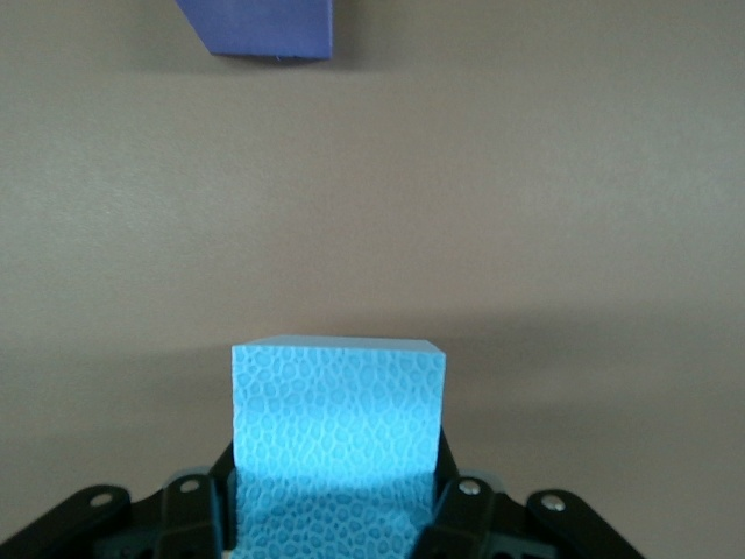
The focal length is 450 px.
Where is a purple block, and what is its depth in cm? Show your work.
Pixel: (264, 28)
Edge pixels: (194, 29), (331, 29)
Size in the image = 331 - 194 = 137 px
Real size ~ 5.9 cm
Distance = focal length * real size / size in the image = 450 * 5.9 / 137 = 19.4 cm
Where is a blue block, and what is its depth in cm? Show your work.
Pixel: (338, 416)
Edge pixels: (234, 447), (437, 447)
Size in the image = 437 - 234 = 203 px
Real size ~ 5.8 cm
Distance = focal length * real size / size in the image = 450 * 5.8 / 203 = 12.9 cm
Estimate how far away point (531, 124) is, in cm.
23.0
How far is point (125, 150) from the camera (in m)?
0.214
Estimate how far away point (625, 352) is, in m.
0.238
